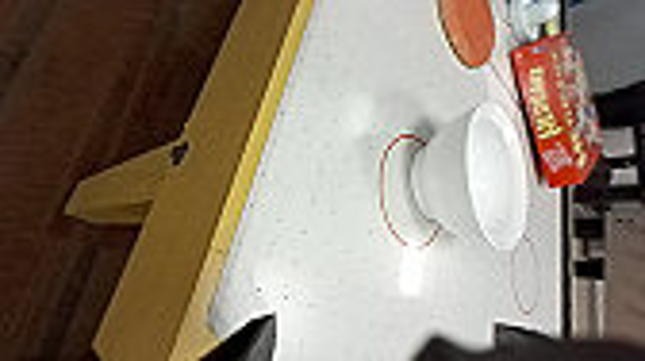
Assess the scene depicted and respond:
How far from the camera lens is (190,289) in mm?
198

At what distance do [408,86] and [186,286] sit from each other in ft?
1.030

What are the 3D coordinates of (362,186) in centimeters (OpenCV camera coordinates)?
(3.8, 0.5, 32.4)

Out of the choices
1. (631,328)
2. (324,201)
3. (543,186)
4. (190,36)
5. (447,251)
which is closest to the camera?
(324,201)

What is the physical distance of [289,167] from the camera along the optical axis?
268 millimetres

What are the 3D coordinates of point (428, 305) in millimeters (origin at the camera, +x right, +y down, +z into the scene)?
(113, 133, 371)

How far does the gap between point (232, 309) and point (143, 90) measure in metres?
0.906

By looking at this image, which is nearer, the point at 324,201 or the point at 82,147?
the point at 324,201

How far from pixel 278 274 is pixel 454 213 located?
182mm

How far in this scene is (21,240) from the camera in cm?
75.8

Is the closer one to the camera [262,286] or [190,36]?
[262,286]

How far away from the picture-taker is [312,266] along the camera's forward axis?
0.887 feet

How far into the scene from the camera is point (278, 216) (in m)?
0.255

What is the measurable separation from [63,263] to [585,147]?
115.7 centimetres

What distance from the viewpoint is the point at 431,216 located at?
0.370 meters

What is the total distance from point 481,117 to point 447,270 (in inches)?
7.00

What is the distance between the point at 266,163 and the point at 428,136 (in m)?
0.234

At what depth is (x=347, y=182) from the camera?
309 mm

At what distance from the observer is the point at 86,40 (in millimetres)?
873

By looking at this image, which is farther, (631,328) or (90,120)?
(631,328)

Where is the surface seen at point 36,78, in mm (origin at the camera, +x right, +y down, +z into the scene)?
(-658, -235, 800)

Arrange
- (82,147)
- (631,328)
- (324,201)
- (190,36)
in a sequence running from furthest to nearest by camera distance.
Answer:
(631,328), (190,36), (82,147), (324,201)

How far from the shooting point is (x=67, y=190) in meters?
0.816
